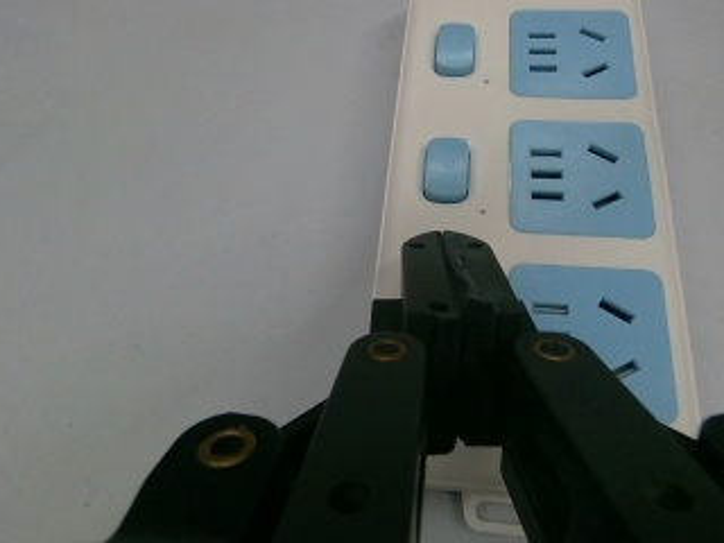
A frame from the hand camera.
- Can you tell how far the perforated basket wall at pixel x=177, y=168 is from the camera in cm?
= not in view
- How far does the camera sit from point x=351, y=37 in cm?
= 19
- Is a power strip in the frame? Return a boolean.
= true
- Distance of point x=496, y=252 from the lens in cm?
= 11
